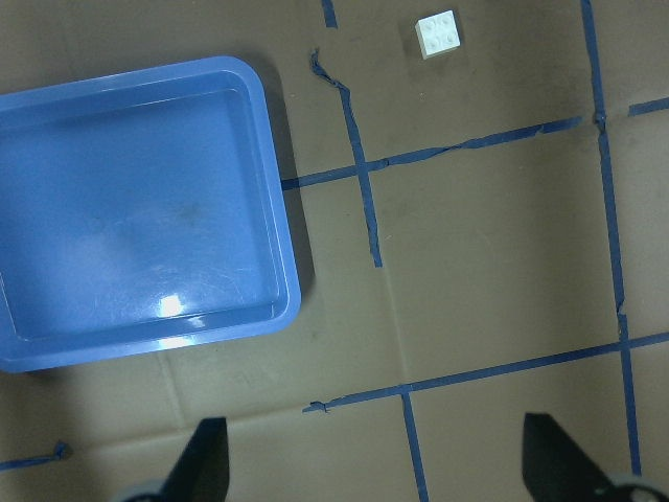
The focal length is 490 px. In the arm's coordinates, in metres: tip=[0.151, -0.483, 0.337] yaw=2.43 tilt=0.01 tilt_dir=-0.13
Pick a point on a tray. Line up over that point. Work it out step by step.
Tray: at (135, 209)
Spot straight below the gripper: (352, 268)
Offset right in the picture ≈ -0.217 m
Offset up in the picture ≈ 0.066 m
Picture right, in the arm's axes = (cos(yaw), sin(yaw)) = (cos(2.43), sin(2.43)) = (-0.757, 0.653)
Picture up, in the arm's axes = (-sin(yaw), cos(yaw)) = (-0.653, -0.757)
Move = offset right × picture right + offset up × picture up = -0.217 × (-0.757, 0.653) + 0.066 × (-0.653, -0.757) = (0.121, -0.192) m
New position = tip + move = (0.151, -0.483) + (0.121, -0.192) = (0.272, -0.675) m
Distance to move = √(0.121² + (-0.192)²) = 0.227 m
Lined up before the move (within 0.02 m)? 0.227 ≥ 0.02, so no
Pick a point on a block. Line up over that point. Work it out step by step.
Block: at (437, 33)
Spot straight below the gripper: (352, 268)
Offset right in the picture ≈ 0.081 m
Offset up in the picture ≈ 0.218 m
Picture right, in the arm's axes = (cos(yaw), sin(yaw)) = (cos(2.43), sin(2.43)) = (-0.757, 0.653)
Picture up, in the arm's axes = (-sin(yaw), cos(yaw)) = (-0.653, -0.757)
Move = offset right × picture right + offset up × picture up = 0.081 × (-0.757, 0.653) + 0.218 × (-0.653, -0.757) = (-0.204, -0.112) m
New position = tip + move = (0.151, -0.483) + (-0.204, -0.112) = (-0.053, -0.595) m
Distance to move = √((-0.204)² + (-0.112)²) = 0.233 m
Lined up before the move (within 0.02 m)? 0.233 ≥ 0.02, so no
